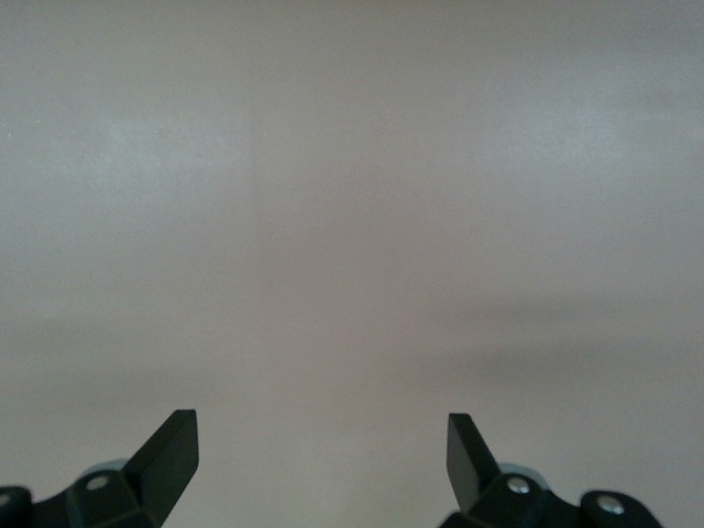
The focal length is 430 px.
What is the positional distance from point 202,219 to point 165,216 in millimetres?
48

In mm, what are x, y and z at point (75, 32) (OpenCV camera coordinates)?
(-339, -283, 511)

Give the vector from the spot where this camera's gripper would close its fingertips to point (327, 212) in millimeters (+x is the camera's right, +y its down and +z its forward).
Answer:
(-24, -127, 376)

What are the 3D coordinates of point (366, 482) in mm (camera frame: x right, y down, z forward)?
(17, 298, 583)

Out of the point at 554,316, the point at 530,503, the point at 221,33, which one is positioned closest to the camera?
the point at 530,503

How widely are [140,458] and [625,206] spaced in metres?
0.609

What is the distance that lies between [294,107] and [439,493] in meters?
0.551

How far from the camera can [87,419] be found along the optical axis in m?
0.566

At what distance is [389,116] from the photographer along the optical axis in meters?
0.530

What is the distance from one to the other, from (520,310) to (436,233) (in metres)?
0.153

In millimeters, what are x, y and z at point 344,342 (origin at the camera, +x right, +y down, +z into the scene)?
(-13, 101, 559)

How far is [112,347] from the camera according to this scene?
556mm

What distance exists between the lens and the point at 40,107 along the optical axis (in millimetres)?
521

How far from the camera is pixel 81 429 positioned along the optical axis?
1.863 feet

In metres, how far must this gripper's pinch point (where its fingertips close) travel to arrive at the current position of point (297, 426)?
0.442

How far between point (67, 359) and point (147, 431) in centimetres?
14.3

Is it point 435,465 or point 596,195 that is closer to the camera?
point 596,195

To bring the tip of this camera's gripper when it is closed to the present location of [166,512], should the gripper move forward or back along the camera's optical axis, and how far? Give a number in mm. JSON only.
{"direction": "back", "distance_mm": 40}

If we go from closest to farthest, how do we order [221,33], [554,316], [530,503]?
[530,503]
[221,33]
[554,316]

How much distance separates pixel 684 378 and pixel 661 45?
437 mm

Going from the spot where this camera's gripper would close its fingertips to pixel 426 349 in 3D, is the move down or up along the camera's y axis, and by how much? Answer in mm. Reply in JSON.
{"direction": "down", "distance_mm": 51}

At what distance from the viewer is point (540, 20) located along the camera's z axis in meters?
0.520

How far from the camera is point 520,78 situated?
528mm

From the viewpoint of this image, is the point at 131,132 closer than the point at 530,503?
No

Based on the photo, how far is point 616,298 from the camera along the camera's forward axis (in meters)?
0.560

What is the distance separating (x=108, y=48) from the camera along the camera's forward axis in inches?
20.23

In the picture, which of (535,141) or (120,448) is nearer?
(535,141)
